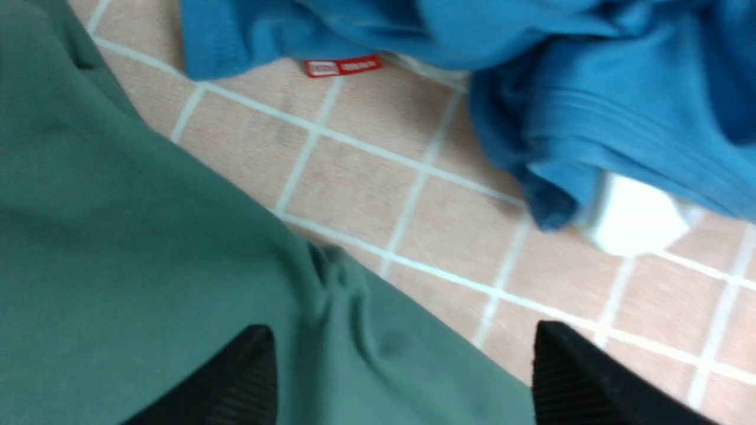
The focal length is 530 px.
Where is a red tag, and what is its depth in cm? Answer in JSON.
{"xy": [342, 64], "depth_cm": 19.7}
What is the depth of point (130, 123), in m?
0.194
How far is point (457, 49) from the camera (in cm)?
14.6
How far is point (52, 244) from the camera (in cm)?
18.8
